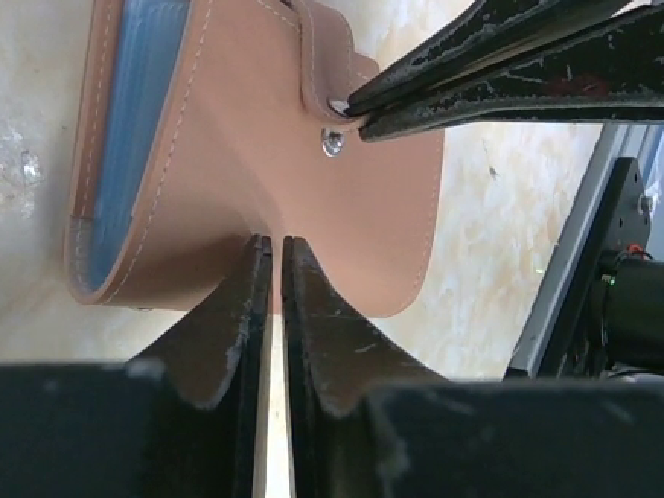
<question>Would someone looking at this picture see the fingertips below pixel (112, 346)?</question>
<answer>No.</answer>
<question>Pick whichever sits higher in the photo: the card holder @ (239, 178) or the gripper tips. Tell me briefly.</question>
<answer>In the photo, the card holder @ (239, 178) appears higher than the gripper tips.</answer>
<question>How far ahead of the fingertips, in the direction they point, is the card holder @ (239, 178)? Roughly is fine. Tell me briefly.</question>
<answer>1 centimetre in the pointing direction.</answer>
